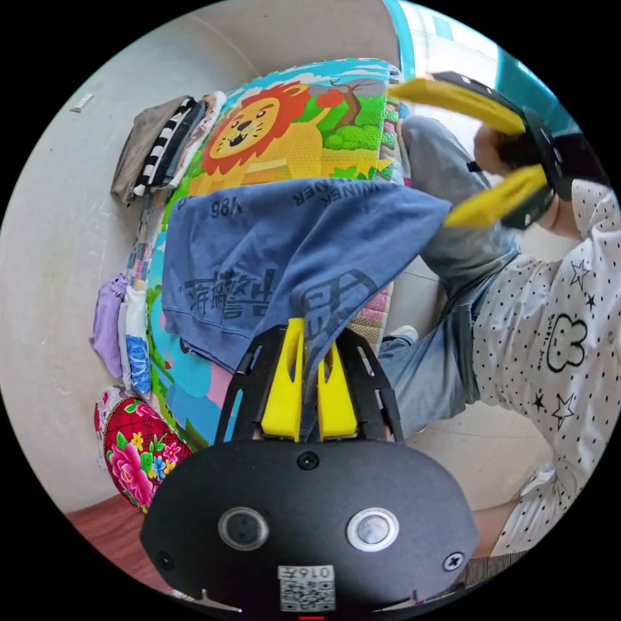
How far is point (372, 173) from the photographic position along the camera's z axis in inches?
9.30

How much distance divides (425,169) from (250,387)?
1.546 ft

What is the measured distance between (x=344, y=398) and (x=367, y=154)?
1.189ft

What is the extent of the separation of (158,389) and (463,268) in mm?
1056

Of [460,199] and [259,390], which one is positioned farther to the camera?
[460,199]

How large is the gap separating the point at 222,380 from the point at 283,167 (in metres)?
0.468

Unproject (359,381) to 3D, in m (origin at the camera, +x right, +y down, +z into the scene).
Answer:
(0.020, 0.029, 0.076)

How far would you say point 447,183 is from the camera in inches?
10.07

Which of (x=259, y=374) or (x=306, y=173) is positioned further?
(x=306, y=173)

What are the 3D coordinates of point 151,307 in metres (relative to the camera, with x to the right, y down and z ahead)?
(-0.588, -0.030, 0.497)

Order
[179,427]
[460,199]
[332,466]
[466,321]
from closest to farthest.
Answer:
[332,466]
[460,199]
[466,321]
[179,427]

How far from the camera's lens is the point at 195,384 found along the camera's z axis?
40.9cm

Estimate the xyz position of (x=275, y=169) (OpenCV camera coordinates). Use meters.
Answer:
(-0.078, -0.299, 0.295)

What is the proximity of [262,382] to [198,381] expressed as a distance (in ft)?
1.485

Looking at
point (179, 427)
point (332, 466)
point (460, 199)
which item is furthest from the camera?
point (179, 427)

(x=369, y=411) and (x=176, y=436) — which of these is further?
(x=176, y=436)

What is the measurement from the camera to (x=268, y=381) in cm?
7.6

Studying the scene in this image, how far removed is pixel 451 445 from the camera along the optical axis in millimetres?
700

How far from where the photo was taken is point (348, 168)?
0.248m

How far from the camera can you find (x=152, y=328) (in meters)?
0.496

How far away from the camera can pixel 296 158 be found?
0.278 meters

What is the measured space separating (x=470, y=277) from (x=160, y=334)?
91.8 centimetres

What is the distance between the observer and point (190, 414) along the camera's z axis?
16.94 inches
